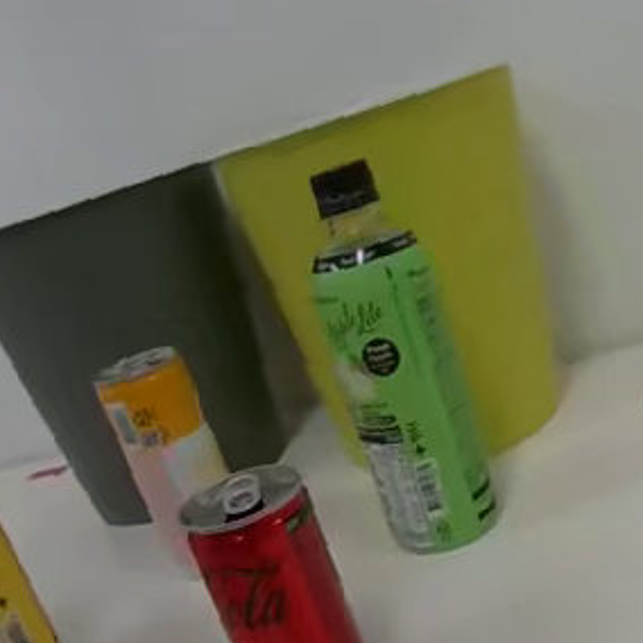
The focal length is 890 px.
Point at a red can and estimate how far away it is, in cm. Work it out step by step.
Pixel: (284, 598)
Edge pixels: (222, 623), (339, 579)
Apparent span = sqrt((339 - 222)^2 + (623 - 579)^2) = 125 px
Physical span ≈ 5.0 cm
Depth = focal length * physical span / apparent span = 890 * 5.0 / 125 = 35.6 cm
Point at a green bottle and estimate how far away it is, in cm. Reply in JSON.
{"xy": [399, 372], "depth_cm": 44.5}
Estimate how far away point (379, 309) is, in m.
0.433
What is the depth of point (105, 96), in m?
0.701
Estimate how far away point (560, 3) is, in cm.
59.8
